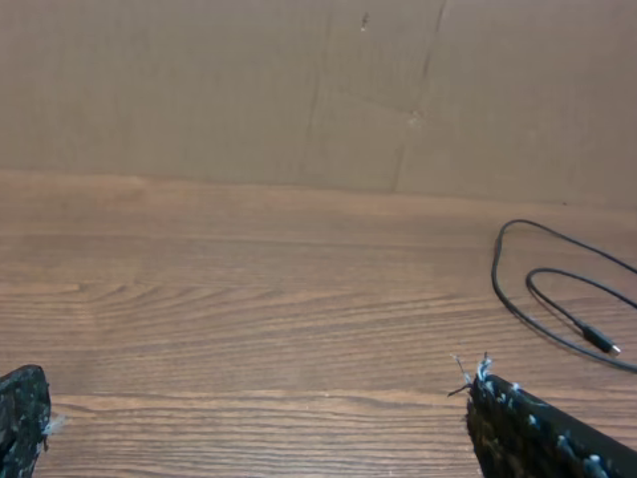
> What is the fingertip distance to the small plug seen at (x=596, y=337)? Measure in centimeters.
43.2 centimeters
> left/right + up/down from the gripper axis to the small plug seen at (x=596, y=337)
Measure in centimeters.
right 30.6 centimeters, down 18.3 centimeters
